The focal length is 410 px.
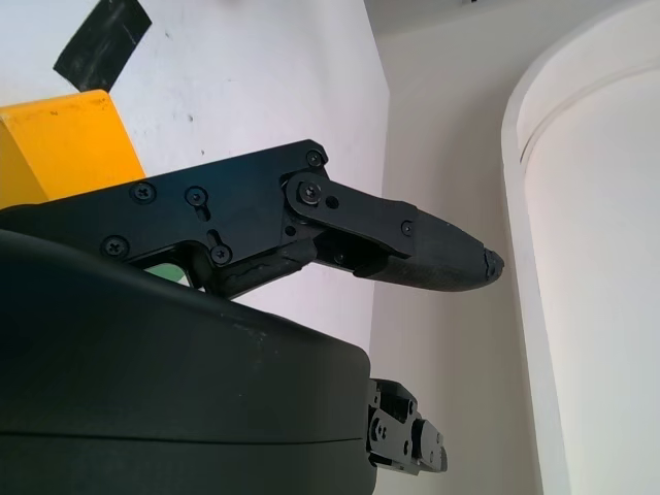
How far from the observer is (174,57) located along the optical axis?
28.6 cm

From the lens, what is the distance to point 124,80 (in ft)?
0.80

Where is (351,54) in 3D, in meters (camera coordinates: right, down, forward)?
(0.022, -0.337, 0.700)

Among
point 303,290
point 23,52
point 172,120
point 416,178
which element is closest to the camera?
point 23,52

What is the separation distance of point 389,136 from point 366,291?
50.1 centimetres

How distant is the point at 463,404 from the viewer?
76.3cm

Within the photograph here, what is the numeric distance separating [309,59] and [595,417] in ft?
2.53

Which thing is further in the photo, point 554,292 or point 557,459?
point 554,292

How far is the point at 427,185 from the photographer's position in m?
1.01

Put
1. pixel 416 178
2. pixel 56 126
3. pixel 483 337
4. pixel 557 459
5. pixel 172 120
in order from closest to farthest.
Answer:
1. pixel 56 126
2. pixel 172 120
3. pixel 557 459
4. pixel 483 337
5. pixel 416 178

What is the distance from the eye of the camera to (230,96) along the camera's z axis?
35.1 centimetres

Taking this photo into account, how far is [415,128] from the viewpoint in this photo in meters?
1.09

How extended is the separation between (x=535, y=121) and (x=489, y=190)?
28.9 centimetres

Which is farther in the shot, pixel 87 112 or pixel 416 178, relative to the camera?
pixel 416 178

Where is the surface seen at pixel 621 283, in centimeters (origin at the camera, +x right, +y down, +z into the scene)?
(58.2, 7.1, 82.6)

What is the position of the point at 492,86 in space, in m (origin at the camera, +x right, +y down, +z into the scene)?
(0.427, -0.451, 1.118)

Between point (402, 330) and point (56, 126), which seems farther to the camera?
point (402, 330)

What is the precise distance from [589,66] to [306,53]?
3.059 ft

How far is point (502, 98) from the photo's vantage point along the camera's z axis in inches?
42.97

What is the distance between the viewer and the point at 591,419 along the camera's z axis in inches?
28.56

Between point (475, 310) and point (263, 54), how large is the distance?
64.8 centimetres

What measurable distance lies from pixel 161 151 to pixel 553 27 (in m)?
1.29

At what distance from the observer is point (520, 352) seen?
0.79 m
